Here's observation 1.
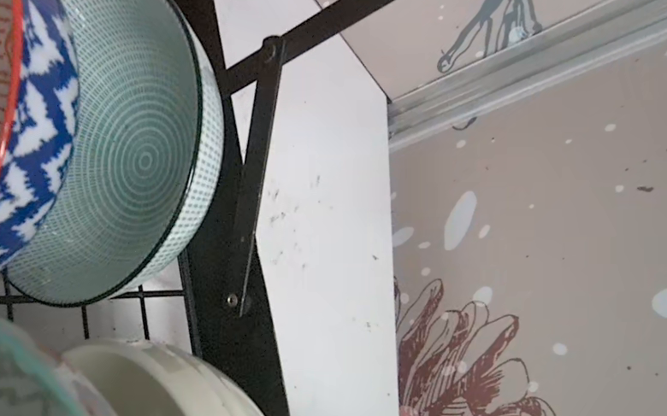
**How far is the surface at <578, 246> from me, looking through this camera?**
About 59.9 cm.

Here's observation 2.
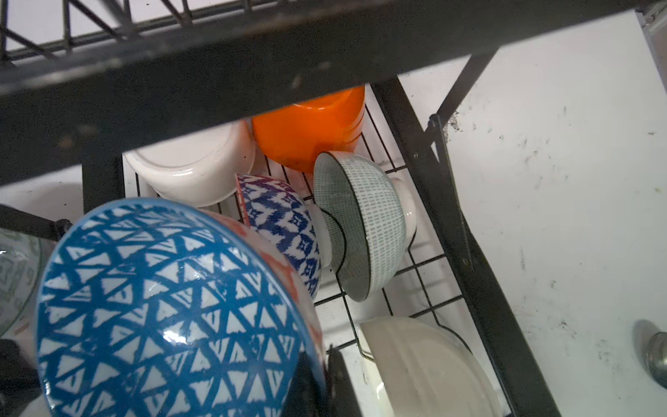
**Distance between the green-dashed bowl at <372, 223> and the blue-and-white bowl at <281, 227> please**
About 5.6 cm.

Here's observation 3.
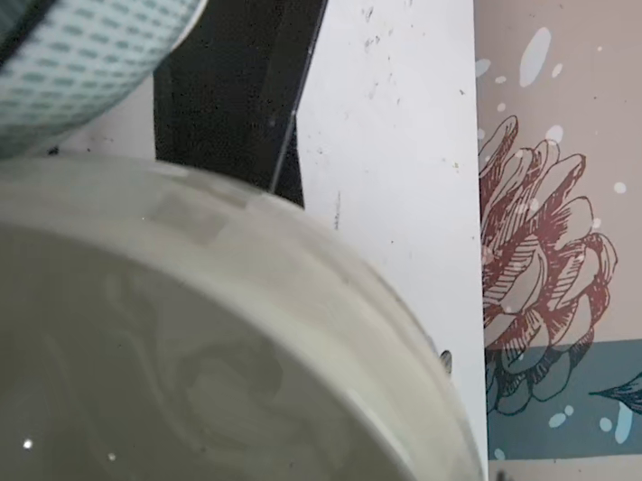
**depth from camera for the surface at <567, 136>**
About 55.0 cm.

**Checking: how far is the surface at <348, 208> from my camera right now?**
About 32.7 cm.

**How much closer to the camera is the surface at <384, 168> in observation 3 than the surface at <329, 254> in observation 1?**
11.8 cm.

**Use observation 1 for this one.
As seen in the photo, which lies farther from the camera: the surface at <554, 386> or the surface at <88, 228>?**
The surface at <554, 386>.

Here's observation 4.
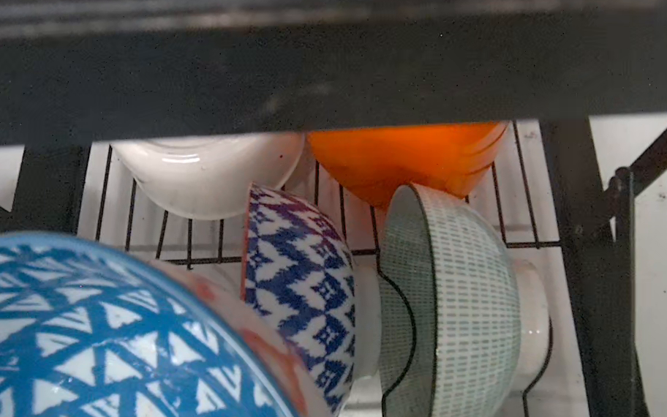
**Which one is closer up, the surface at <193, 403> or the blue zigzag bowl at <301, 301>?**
The surface at <193, 403>.

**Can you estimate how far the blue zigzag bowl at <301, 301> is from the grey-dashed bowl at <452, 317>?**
About 5.2 cm.

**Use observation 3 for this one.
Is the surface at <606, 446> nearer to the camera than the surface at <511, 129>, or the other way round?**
The surface at <606, 446>.

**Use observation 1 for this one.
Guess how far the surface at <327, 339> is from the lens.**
About 44.9 cm.

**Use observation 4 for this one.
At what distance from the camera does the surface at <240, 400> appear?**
About 12.6 cm.

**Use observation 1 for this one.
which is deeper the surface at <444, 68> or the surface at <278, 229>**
The surface at <444, 68>.

